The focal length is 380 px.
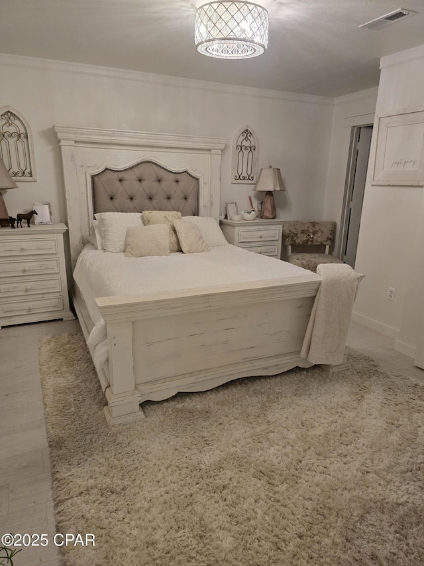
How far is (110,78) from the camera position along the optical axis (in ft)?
10.8

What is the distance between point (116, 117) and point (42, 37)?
892mm

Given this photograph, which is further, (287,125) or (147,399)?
(287,125)

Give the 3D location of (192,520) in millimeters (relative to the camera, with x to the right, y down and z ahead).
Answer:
(-71, 861, 1362)

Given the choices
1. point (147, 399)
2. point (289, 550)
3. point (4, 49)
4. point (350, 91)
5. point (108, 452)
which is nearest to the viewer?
point (289, 550)

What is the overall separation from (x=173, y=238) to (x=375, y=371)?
5.99 feet

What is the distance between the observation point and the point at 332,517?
139 centimetres

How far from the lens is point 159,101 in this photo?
3504 millimetres

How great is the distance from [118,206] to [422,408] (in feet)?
9.24

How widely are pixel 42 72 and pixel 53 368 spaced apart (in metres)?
2.39

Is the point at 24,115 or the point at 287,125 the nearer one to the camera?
the point at 24,115

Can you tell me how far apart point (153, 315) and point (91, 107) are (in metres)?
2.34

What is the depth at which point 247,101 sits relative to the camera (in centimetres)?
387

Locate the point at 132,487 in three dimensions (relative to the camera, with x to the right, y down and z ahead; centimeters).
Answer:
(-32, 82, 150)

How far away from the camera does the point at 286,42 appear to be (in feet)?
8.36

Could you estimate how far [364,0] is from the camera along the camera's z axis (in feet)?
6.47

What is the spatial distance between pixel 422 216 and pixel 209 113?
2233 millimetres

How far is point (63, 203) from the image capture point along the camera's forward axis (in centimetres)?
337

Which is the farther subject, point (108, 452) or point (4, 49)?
point (4, 49)

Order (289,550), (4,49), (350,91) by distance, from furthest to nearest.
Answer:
1. (350,91)
2. (4,49)
3. (289,550)

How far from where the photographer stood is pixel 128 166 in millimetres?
3422

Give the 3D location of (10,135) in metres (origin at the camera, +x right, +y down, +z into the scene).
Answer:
(-1.66, -1.22, 3.09)

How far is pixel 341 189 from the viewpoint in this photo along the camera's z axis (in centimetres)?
426
